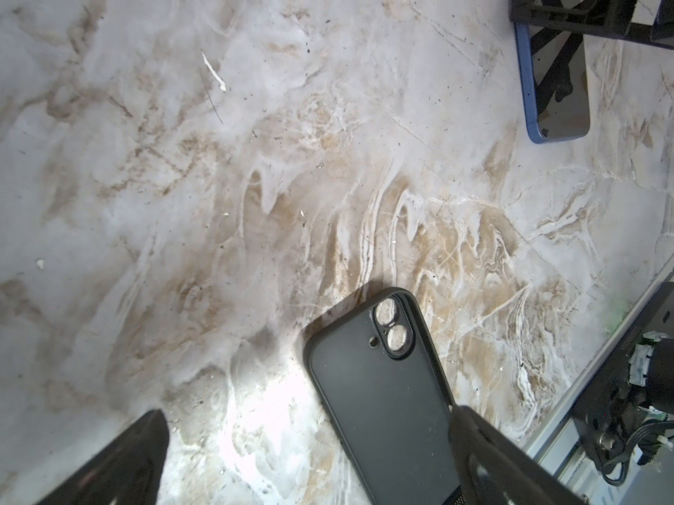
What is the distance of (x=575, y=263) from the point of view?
0.27m

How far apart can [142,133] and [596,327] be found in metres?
0.38

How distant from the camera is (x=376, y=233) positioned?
0.18 m

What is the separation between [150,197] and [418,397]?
0.19 meters

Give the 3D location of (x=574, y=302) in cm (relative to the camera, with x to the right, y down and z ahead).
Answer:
(20.3, 4.1, 26.5)

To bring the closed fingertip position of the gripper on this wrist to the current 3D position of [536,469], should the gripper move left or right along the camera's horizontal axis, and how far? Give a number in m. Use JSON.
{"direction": "right", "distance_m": 0.057}

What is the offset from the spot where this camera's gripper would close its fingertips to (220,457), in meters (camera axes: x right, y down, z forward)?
(-0.047, 0.040, 0.040)

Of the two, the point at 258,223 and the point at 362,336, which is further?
the point at 362,336

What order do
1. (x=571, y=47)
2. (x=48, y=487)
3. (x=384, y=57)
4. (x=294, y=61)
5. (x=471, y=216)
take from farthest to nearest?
(x=571, y=47)
(x=471, y=216)
(x=384, y=57)
(x=294, y=61)
(x=48, y=487)

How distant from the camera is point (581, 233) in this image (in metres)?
0.27

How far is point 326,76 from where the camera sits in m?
0.17

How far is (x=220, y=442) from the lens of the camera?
0.13m

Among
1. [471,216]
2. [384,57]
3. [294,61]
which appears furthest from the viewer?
[471,216]

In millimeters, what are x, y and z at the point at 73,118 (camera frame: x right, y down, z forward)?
(-111, -53, 112)

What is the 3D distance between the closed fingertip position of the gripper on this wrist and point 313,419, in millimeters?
71

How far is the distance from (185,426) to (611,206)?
38.5 cm

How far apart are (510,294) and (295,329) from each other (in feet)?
0.56

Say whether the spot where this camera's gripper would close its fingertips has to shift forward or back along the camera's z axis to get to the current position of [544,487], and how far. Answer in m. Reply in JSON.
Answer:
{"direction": "back", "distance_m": 0.027}

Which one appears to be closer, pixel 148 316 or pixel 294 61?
pixel 148 316

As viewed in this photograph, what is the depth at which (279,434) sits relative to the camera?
14.5 centimetres

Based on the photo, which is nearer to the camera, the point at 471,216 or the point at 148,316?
the point at 148,316

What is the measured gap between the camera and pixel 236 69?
0.14 meters

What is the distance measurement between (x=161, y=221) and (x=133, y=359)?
0.06 meters

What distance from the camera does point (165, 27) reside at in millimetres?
129

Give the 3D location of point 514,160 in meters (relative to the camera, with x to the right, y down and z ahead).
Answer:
(0.134, -0.065, 0.235)

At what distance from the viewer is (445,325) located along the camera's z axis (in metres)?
0.20

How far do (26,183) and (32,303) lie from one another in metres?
0.04
